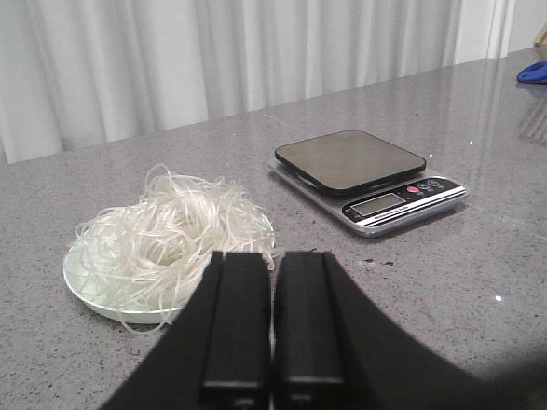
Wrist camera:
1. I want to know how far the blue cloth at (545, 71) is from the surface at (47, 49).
0.917 m
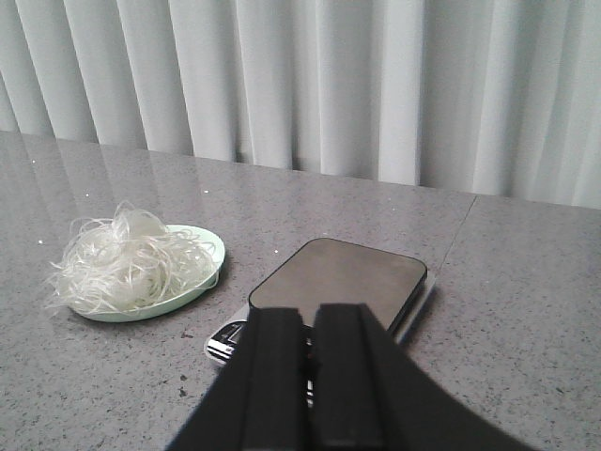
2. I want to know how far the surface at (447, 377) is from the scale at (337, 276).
0.142 m
